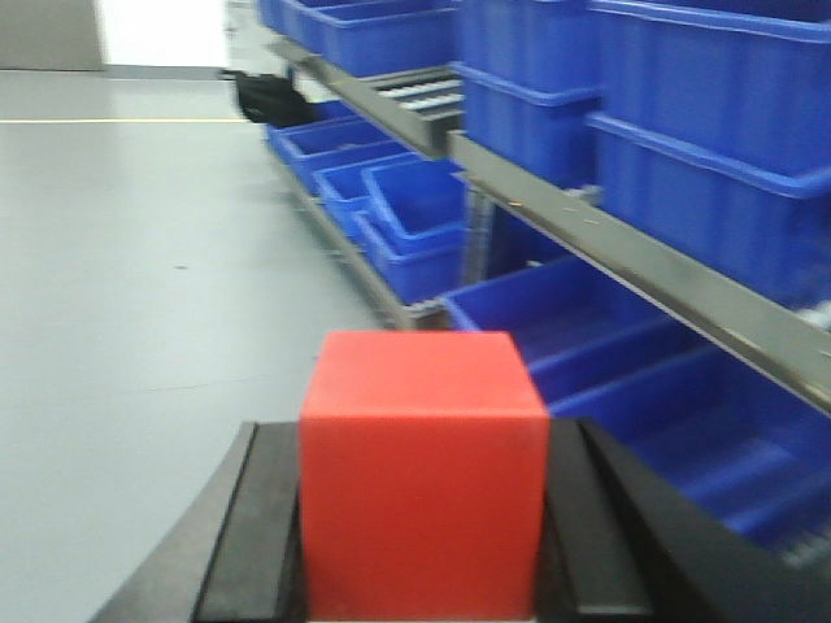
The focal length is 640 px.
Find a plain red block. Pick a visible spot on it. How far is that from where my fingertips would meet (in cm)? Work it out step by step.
Where the fingertips would meet: pixel (414, 449), depth ~ 12.0 cm
Plain red block: pixel (425, 425), depth ~ 8.0 cm
Ahead = object depth - fingertip depth = 8.0 - 12.0 = -4.0 cm
Right of the fingertips ~ 0.1 cm
Down from the fingertips ~ -1.3 cm
Straight-line distance = sqrt(ahead**2 + right**2 + down**2) = sqrt((-4.0)**2 + 0.1**2 + (-1.3)**2) = 4.2 cm
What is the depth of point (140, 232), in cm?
307.4
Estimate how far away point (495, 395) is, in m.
0.086
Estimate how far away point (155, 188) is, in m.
3.588
